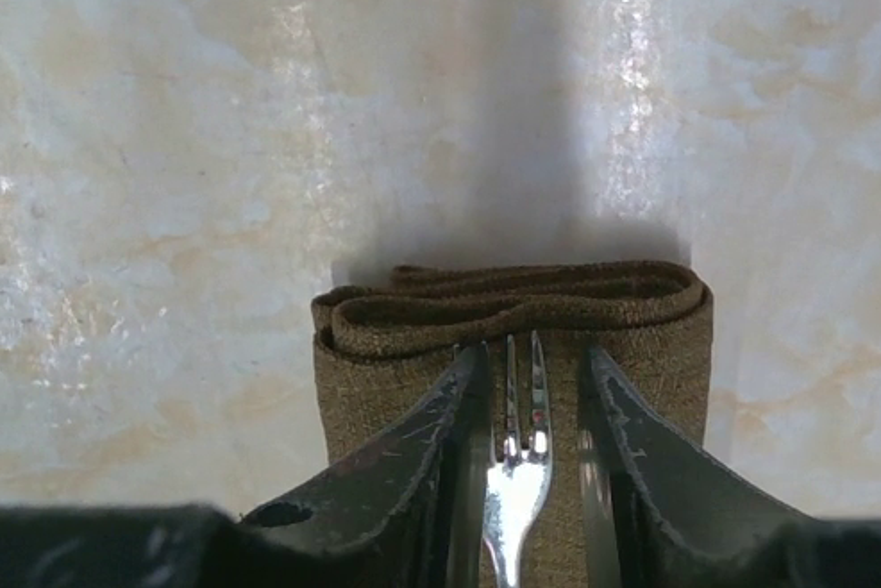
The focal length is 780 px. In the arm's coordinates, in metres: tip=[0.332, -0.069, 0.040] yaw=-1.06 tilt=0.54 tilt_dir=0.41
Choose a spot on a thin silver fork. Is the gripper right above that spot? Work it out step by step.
Thin silver fork: pixel (517, 458)
Spot straight below the gripper: (533, 362)
Offset right in the picture ≈ -0.003 m
Offset up in the picture ≈ -0.021 m
Picture right, in the arm's axes = (cos(yaw), sin(yaw)) = (cos(-1.06), sin(-1.06)) = (0.489, -0.872)
Picture up, in the arm's axes = (-sin(yaw), cos(yaw)) = (0.872, 0.489)
Move = offset right × picture right + offset up × picture up = -0.003 × (0.489, -0.872) + (-0.021) × (0.872, 0.489) = (-0.020, -0.008) m
Goal = tip + move = (0.332, -0.069) + (-0.020, -0.008) = (0.312, -0.077) m
Distance to move = √((-0.020)² + (-0.008)²) = 0.022 m
Lined up (within 0.02 m)? 0.022 ≥ 0.02, so no
